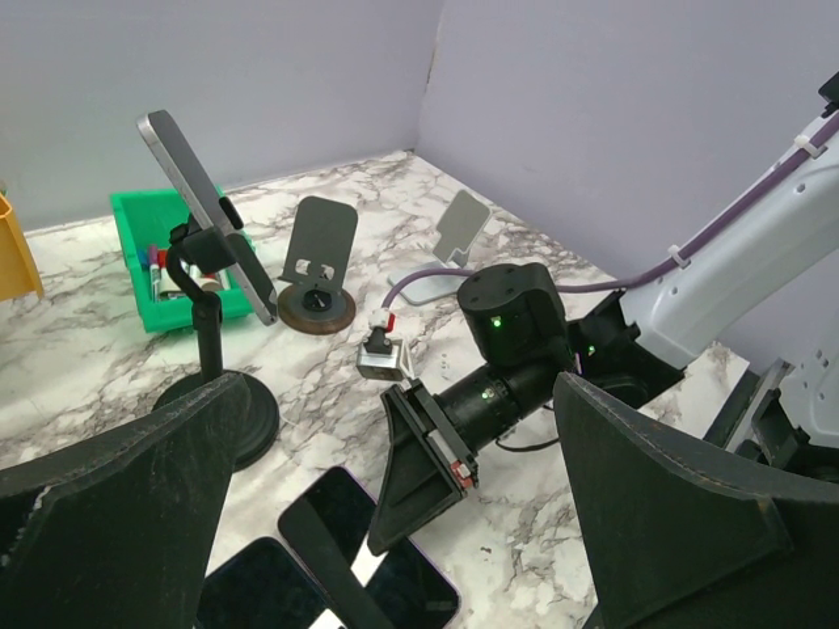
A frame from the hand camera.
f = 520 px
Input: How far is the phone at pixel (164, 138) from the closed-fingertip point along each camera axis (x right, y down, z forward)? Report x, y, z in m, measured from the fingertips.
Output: [-0.142, -0.124, 0.143]
